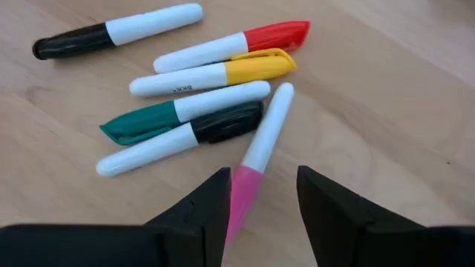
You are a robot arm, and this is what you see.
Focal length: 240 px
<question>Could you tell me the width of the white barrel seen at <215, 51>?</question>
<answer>1.0 cm.</answer>
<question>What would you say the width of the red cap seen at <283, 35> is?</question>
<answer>1.3 cm.</answer>
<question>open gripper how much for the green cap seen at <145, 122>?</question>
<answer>1.6 cm.</answer>
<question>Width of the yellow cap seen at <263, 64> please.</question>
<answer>1.6 cm.</answer>
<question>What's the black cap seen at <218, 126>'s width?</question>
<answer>1.5 cm.</answer>
